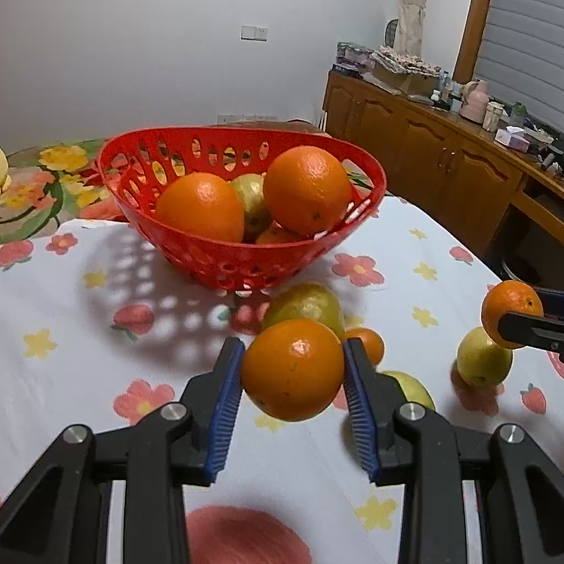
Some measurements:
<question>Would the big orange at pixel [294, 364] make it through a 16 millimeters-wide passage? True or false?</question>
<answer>false</answer>
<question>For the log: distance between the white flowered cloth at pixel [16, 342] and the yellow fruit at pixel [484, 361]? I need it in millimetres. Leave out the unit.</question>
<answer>361</answer>
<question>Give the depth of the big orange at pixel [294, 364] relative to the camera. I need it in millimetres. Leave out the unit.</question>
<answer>103</answer>
